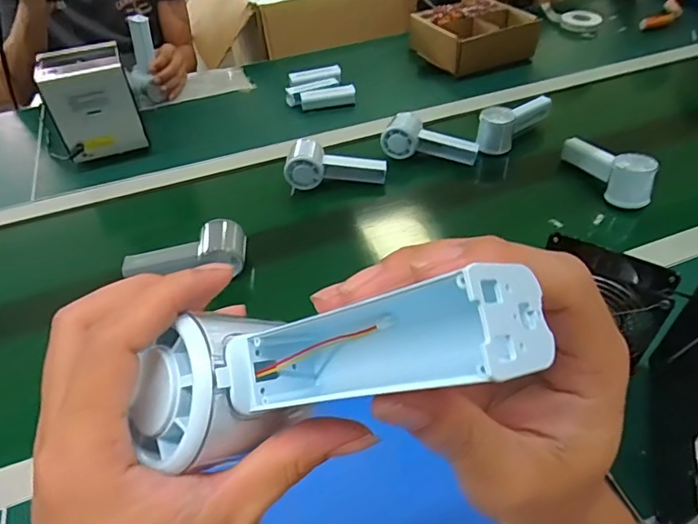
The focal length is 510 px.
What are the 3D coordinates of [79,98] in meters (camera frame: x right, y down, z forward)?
(-0.413, -0.251, 0.783)

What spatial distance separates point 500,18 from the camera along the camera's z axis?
3.573 feet

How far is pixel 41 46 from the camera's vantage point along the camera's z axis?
0.90 meters

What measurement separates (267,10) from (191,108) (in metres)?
0.31

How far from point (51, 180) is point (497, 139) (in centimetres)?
74.6

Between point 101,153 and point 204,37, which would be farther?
point 204,37

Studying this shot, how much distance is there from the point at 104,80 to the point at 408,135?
18.84 inches

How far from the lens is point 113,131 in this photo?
82.8cm

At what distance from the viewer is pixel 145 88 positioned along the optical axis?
0.98 metres

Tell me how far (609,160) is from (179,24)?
1071mm

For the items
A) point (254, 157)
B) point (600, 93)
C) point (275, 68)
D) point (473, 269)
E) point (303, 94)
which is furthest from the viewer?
point (600, 93)

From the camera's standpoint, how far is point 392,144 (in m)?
0.81

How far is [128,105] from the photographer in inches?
32.42

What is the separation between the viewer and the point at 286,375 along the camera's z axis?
0.18m

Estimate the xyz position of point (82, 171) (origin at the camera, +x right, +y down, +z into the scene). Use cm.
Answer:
(-45.7, -15.5, 87.6)

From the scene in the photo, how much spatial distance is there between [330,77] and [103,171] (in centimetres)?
45.1

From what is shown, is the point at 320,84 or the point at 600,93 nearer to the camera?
the point at 320,84

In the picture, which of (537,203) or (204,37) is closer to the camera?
(537,203)

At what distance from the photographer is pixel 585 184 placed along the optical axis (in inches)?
30.43

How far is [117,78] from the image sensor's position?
79.7cm

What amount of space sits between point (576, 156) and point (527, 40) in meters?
0.38

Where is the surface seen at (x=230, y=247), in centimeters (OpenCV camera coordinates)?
(-14.8, -1.8, 63.6)

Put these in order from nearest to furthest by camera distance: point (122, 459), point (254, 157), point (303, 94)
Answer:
point (122, 459) → point (254, 157) → point (303, 94)
